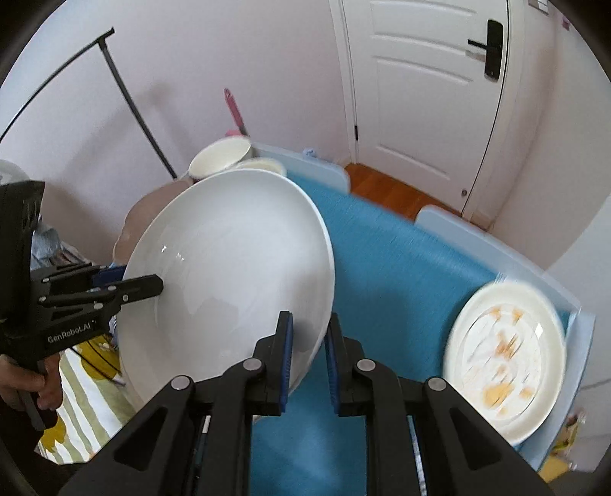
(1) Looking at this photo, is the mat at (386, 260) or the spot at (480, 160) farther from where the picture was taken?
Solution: The spot at (480, 160)
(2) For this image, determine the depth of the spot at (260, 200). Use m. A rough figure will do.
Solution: 0.16 metres
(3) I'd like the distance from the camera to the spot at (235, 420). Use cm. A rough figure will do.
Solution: 5 centimetres
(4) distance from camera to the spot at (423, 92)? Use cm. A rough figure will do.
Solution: 79 centimetres
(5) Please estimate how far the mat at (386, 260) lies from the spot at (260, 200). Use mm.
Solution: 161 millimetres
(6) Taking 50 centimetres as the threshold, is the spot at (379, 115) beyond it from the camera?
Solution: Yep
